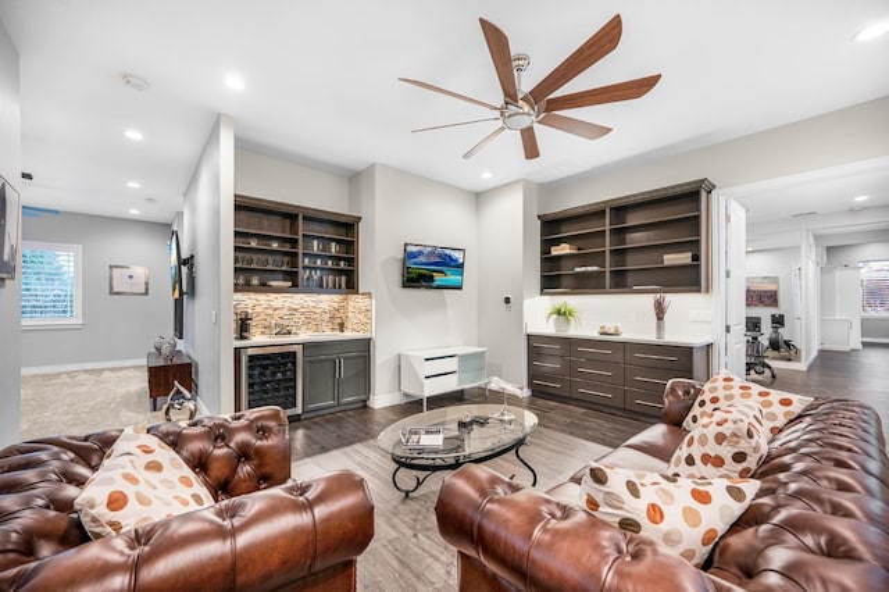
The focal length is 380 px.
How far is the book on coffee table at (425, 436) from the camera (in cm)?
248.4
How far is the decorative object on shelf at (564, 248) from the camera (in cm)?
529.3
